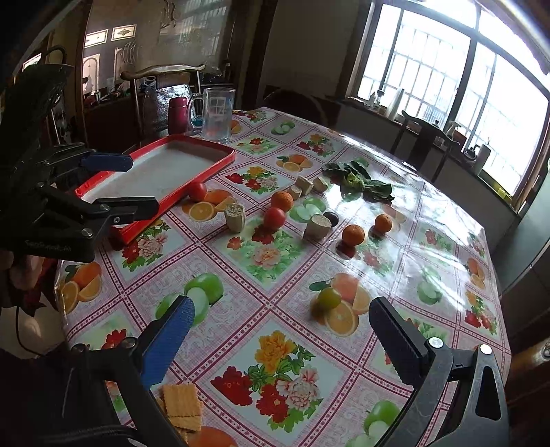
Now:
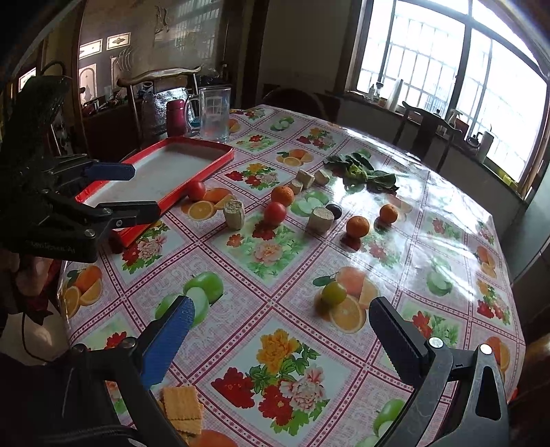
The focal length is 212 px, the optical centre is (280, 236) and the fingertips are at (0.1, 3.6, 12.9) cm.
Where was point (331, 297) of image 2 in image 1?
[326, 302]
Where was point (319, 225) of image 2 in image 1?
[317, 232]
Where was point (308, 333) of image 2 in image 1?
[304, 335]
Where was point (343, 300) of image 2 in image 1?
[338, 305]
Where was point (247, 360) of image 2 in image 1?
[246, 360]
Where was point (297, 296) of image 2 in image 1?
[294, 300]
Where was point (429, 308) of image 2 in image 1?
[419, 316]
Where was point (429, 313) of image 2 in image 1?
[418, 320]
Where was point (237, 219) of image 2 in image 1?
[238, 222]
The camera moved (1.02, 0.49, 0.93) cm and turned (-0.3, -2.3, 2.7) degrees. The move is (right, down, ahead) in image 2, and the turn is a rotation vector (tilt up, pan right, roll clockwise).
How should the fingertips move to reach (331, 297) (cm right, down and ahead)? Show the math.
Match in image 1: (326, 302)
Lens distortion: small
With the camera's turn undone = (326, 302) rotated by (0.3, 2.3, -2.7) degrees = (338, 299)
Parallax in x = 338 - 331 = 7 px, too small to triangulate
Depth by eye: about 21.4 cm
Right of the camera: about 5.4 cm
Down from the camera: about 6.5 cm
Offset = (right, down, depth) - fingertips = (5.4, 6.5, 21.4) - (0.1, 3.6, 12.9) = (5.3, 2.9, 8.5) cm
Would closing now pinch that exact spot? no
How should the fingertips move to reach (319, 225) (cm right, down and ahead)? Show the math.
Match in image 1: (317, 232)
Lens distortion: small
With the camera's turn undone = (317, 232) rotated by (0.3, 2.3, -2.7) degrees = (326, 229)
Parallax in x = 326 - 319 = 7 px, too small to triangulate
Depth by eye: about 29.4 cm
Right of the camera = (x - centre x) * depth / focal length = (319 - 280) * 29.4 / 212 = 5.4 cm
Down from the camera = (y - centre y) * depth / focal length = (225 - 236) * 29.4 / 212 = -1.5 cm
Offset = (right, down, depth) - fingertips = (5.4, -1.5, 29.4) - (0.1, 3.6, 12.9) = (5.3, -5.1, 16.5) cm
Would closing now pinch that exact spot? no
